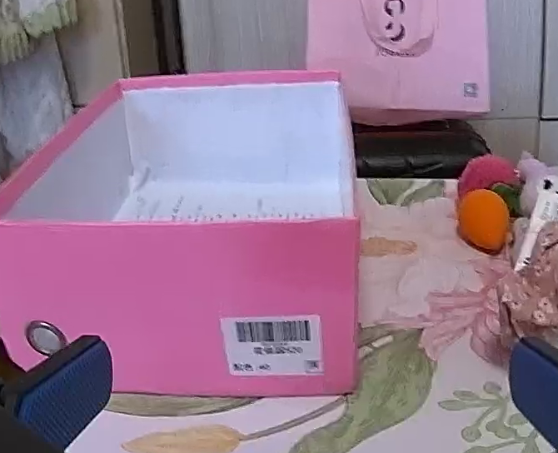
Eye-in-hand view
Pixel column 53, row 91: more than 300 cm from the lens or not? Yes or no? no
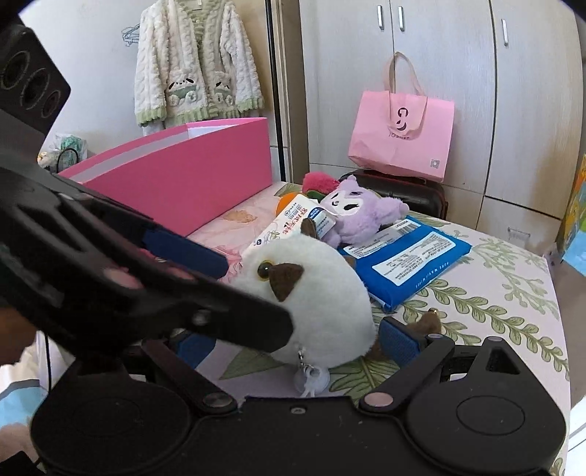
Pixel column 457, row 158: more than 200 cm from the lens or not? Yes or no? no
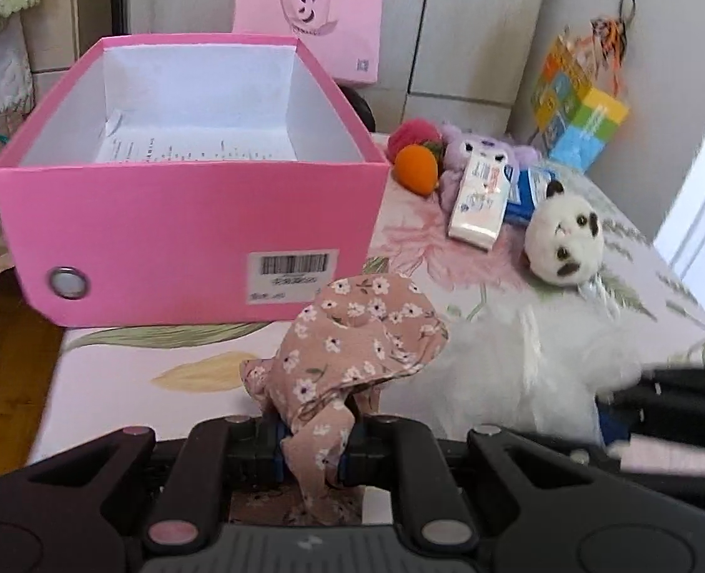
Pixel column 643, row 129: more than 120 cm from the lens or not? Yes or no? no
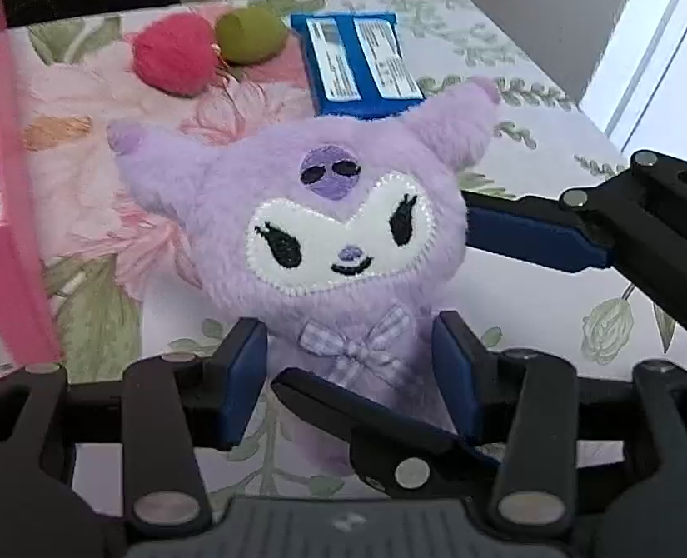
Pixel column 676, row 344: more than 52 cm from the lens or not? Yes or no? no
